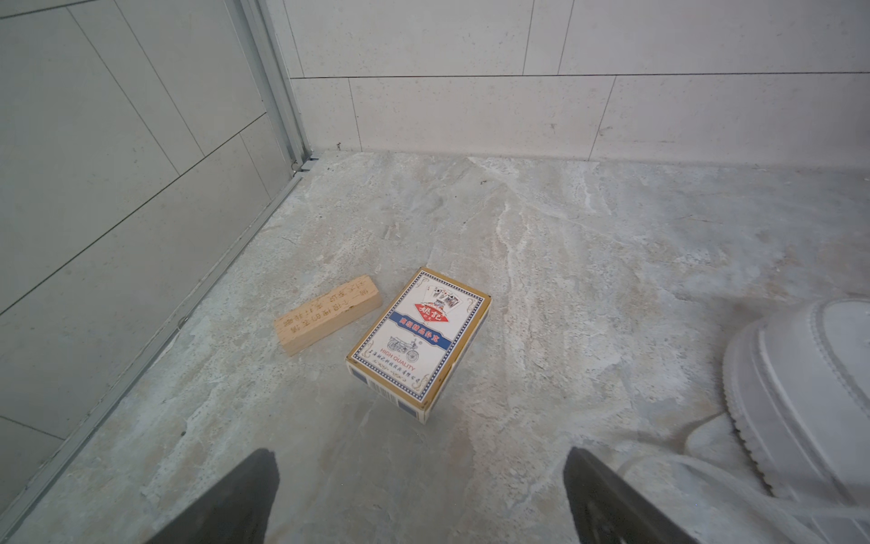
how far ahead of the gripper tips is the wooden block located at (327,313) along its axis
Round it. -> Around 13 cm forward.
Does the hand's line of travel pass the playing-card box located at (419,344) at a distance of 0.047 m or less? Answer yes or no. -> yes
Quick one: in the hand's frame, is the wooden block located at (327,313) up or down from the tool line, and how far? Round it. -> Move 3 cm down.
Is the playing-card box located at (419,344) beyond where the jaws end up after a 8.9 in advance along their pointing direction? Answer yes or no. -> no
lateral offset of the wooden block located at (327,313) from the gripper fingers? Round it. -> Estimate: 7 cm left.
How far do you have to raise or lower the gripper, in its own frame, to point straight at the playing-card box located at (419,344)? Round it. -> It's 3 cm down.
